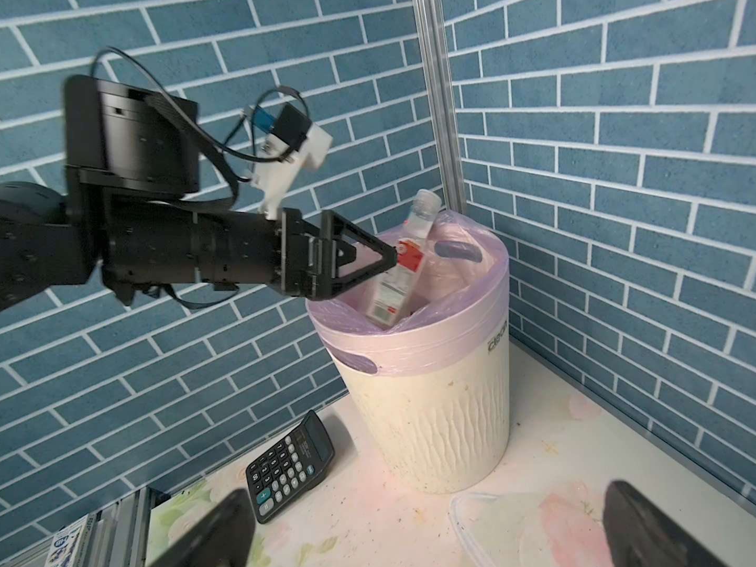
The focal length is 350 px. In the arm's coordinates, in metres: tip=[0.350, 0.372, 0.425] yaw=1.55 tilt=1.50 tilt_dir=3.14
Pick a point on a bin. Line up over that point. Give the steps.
Bin: at (424, 373)
Where the gripper would land: below the picture
Gap right in the picture ≈ -0.025 m
Gap up in the picture ≈ 0.236 m
Picture right, in the arm's axes = (cos(yaw), sin(yaw)) = (cos(1.55), sin(1.55)) = (0.021, 1.000)
Picture up, in the arm's axes = (-sin(yaw), cos(yaw)) = (-1.000, 0.021)
Move = gap right × picture right + gap up × picture up = -0.025 × (0.021, 1.000) + 0.236 × (-1.000, 0.021) = (-0.237, -0.020) m
New position = tip + move = (0.350, 0.372) + (-0.237, -0.020) = (0.113, 0.352) m
Length of the move = √((-0.237)² + (-0.020)²) = 0.238 m
Lined up before moving (within 0.02 m)? 0.238 ≥ 0.02, so no
